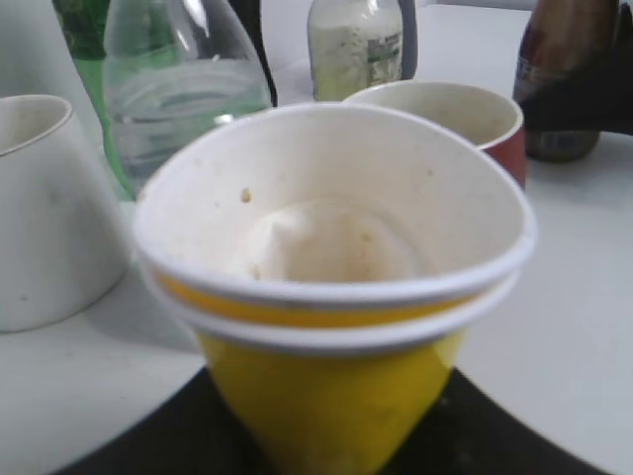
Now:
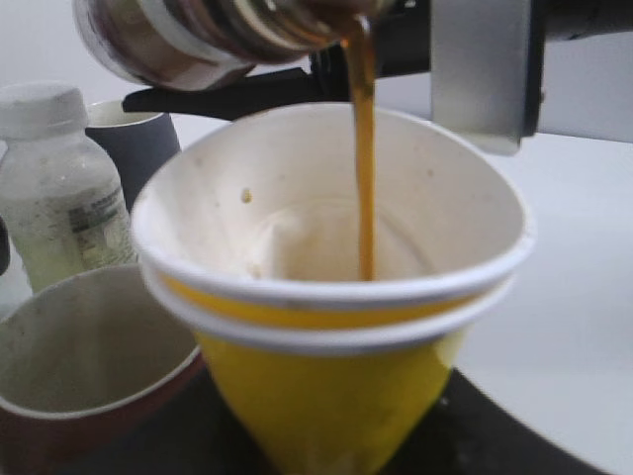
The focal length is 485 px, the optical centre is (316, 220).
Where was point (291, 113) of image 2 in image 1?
moved
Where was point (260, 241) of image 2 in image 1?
moved
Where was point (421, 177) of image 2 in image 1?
moved
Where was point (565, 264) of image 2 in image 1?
out of view
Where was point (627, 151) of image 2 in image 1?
out of view
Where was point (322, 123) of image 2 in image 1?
moved
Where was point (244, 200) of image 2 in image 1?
moved
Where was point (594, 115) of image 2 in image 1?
out of view
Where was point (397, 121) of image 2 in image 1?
moved
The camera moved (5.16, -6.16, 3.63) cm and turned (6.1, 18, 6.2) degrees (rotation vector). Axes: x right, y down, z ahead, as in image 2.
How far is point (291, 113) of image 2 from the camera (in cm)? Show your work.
Same point in image 1: it moved, so can't triangulate
Depth by eye ≈ 11.3 cm
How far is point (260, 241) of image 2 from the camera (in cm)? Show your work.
Same point in image 1: it moved, so can't triangulate
Depth by eye ≈ 11.7 cm
